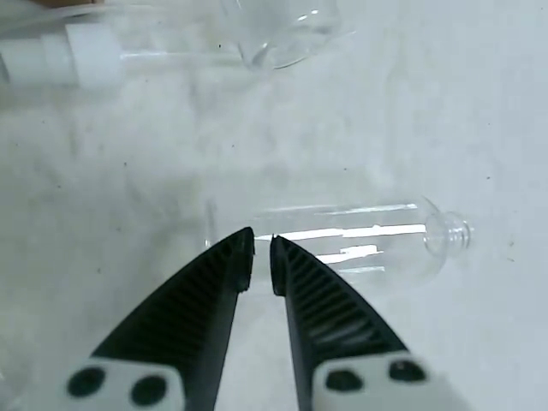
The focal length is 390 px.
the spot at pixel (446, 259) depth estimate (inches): 7.8
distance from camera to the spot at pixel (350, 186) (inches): 7.5
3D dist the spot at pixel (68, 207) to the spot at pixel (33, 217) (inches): 0.5
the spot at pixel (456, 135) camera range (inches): 8.1
